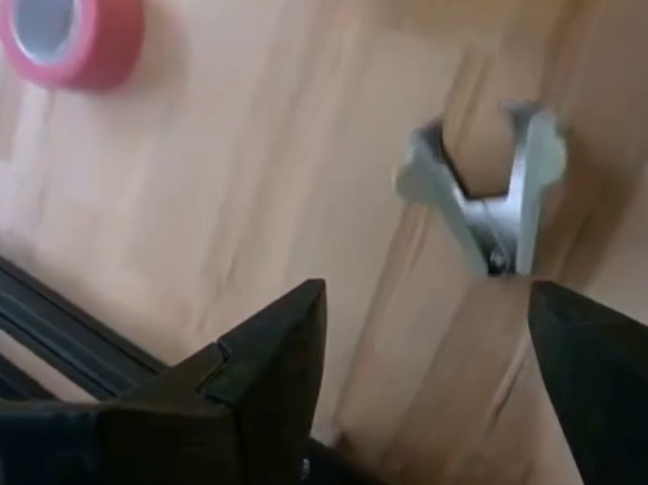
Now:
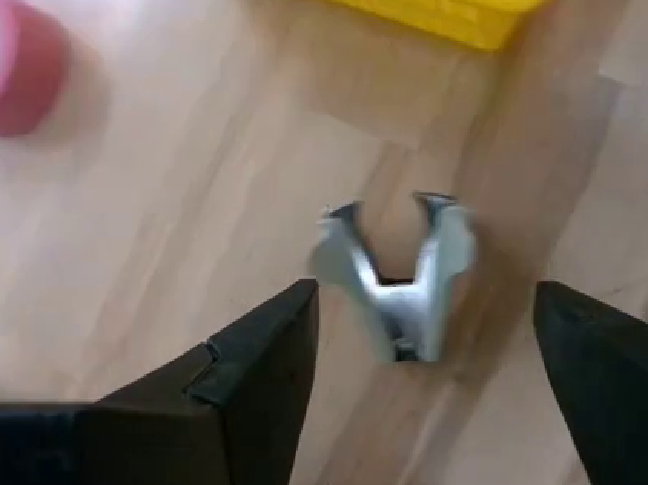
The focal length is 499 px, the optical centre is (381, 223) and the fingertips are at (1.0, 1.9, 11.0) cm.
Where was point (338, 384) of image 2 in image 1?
[433, 300]
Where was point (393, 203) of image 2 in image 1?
[479, 113]
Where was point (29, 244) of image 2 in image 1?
[139, 190]
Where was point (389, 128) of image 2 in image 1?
[467, 36]
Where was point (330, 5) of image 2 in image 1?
out of view
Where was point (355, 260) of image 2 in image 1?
[441, 178]
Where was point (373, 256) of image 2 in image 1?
[459, 173]
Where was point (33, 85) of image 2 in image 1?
[117, 38]
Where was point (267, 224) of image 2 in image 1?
[355, 149]
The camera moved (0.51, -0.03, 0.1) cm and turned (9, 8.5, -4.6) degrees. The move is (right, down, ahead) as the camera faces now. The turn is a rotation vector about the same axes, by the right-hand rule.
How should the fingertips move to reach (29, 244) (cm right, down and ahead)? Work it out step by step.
Match in image 1: (139, 190)
Lens distortion: small, but there's too little parallax to triangulate reliably
Depth ~ 21.2 cm
Right of the camera = (x - centre x) * depth / focal length = (29 - 381) * 21.2 / 499 = -15.0 cm
Down from the camera = (y - centre y) * depth / focal length = (244 - 223) * 21.2 / 499 = 0.9 cm
From the fingertips = (right, down, depth) - fingertips = (-15.0, 0.9, 21.2) - (1.0, 1.9, 11.0) = (-16.0, -1.0, 10.2) cm
Between the fingers? no
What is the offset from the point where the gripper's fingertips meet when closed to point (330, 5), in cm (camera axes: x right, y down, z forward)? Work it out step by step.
Match in image 1: out of view, so can't triangulate
Depth ~ 19.5 cm
Right of the camera = (x - centre x) * depth / focal length = (330 - 381) * 19.5 / 499 = -2.0 cm
Down from the camera = (y - centre y) * depth / focal length = (5 - 223) * 19.5 / 499 = -8.5 cm
From the fingertips = (right, down, depth) - fingertips = (-2.0, -8.5, 19.5) - (1.0, 1.9, 11.0) = (-3.0, -10.4, 8.5) cm
Between the fingers? no
